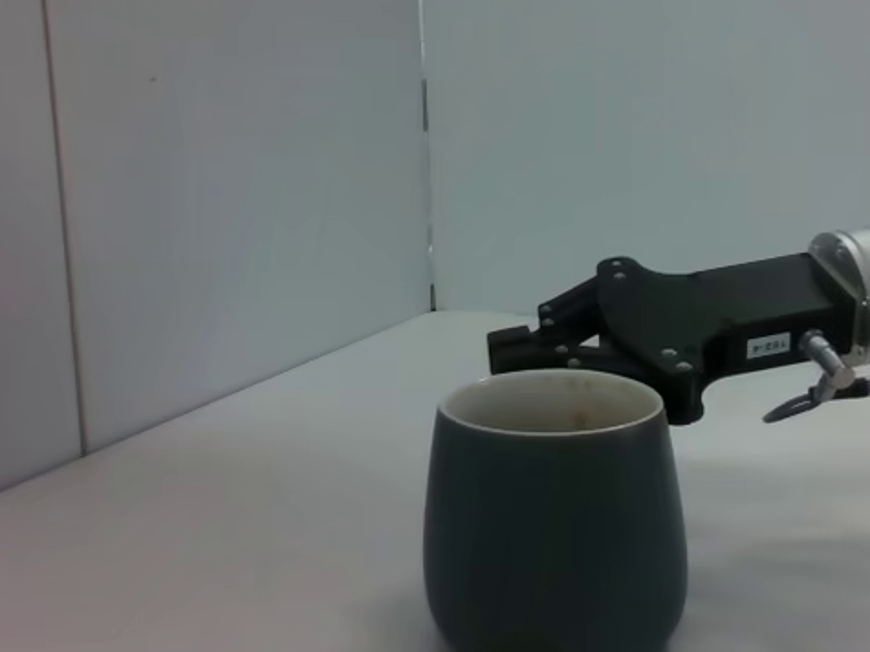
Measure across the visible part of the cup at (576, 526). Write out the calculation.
Physical size ≈ 8.7 cm
Edges: (425, 526), (682, 526)
Apparent size = 682 − 425 = 257 px
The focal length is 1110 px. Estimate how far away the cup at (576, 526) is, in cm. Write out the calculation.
Depth = focal length × physical size ÷ apparent size = 1110 × 8.7 ÷ 257 = 37.6 cm
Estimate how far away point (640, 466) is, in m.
0.366
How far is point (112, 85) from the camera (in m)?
0.633
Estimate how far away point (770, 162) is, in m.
0.838
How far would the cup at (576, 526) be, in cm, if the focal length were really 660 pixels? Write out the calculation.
Depth = focal length × physical size ÷ apparent size = 660 × 8.7 ÷ 257 = 22.3 cm
